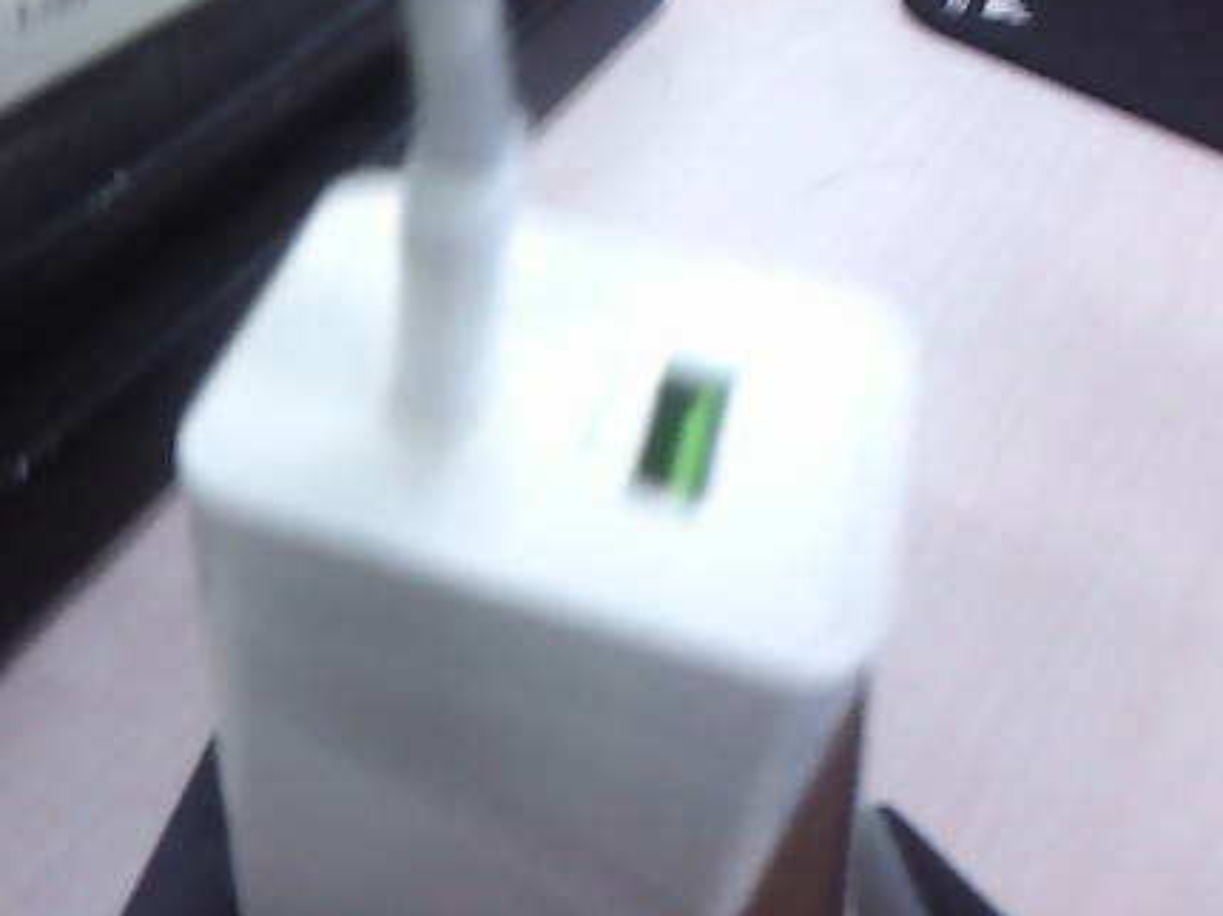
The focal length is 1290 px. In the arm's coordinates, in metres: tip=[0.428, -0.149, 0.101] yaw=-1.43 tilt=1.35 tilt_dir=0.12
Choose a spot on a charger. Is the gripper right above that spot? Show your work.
Charger: pixel (550, 607)
Spot straight below the gripper: (353, 824)
Offset right in the image ≈ 0.010 m
Offset up in the image ≈ -0.002 m
Image right, in the arm's axes = (cos(yaw), sin(yaw)) = (cos(-1.43), sin(-1.43)) = (0.140, -0.990)
Image up, in the arm's axes = (-sin(yaw), cos(yaw)) = (0.990, 0.140)
Move = offset right × image right + offset up × image up = 0.010 × (0.140, -0.990) + (-0.002) × (0.990, 0.140) = (-0.001, -0.010) m
New position = tip + move = (0.428, -0.149) + (-0.001, -0.010) = (0.427, -0.159) m
Distance to move = √((-0.001)² + (-0.010)²) = 0.010 m
Lined up (within 0.02 m)? 0.010 < 0.02, so yes
